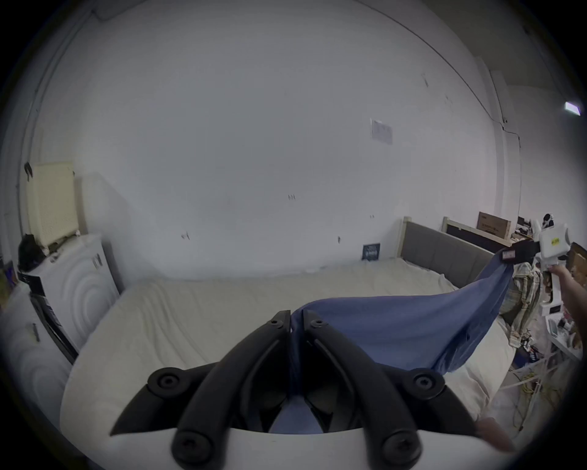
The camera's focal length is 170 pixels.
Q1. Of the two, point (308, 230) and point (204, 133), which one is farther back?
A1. That would be point (308, 230).

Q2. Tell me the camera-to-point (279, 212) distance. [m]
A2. Looks like 1.008 m.

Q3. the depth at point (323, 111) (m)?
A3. Estimated at 0.886 m.

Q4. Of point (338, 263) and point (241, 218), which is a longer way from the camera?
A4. Probably point (338, 263).

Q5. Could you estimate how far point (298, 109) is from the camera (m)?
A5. 0.850 m or so.

